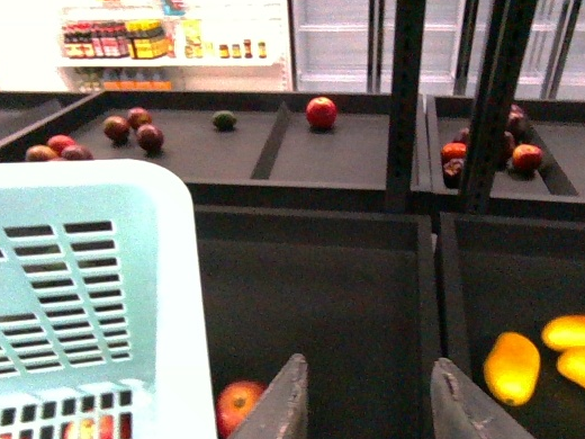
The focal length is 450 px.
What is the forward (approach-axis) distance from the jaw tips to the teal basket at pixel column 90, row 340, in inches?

7.1in.

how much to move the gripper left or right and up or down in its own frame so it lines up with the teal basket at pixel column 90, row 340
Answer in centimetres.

Left: 18.6cm, down: 13.7cm.

